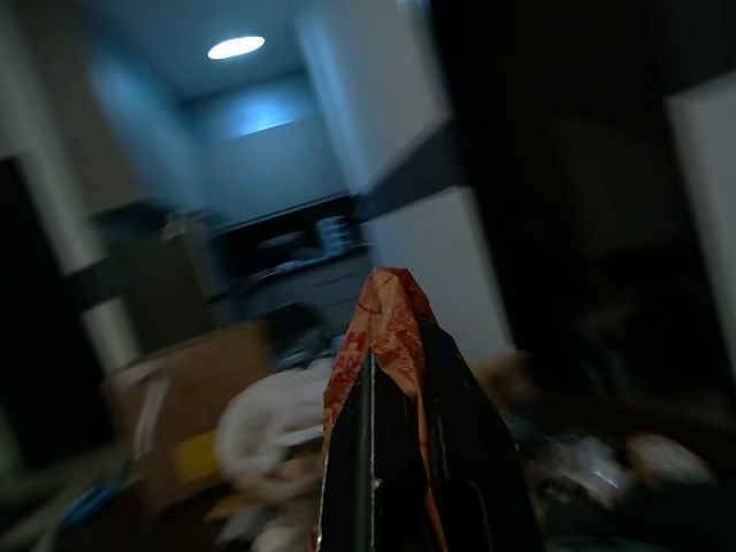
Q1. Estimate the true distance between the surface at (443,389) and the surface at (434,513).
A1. 1.9 cm or so.

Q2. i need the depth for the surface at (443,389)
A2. Its depth is about 7.8 cm.

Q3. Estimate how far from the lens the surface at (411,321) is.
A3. Approximately 9.2 cm.

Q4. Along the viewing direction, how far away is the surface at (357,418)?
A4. Its depth is about 7.6 cm.

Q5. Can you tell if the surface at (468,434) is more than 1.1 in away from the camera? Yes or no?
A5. yes

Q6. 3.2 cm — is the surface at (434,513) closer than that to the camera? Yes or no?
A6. no

